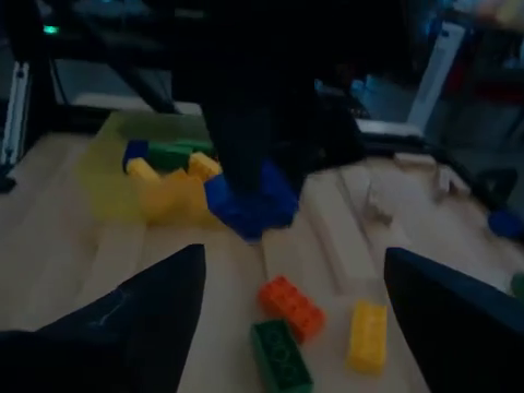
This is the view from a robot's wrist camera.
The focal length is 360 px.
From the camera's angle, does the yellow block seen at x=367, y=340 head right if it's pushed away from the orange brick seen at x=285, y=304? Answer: yes
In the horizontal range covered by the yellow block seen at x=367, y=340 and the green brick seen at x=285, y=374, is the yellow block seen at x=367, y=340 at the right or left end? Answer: right
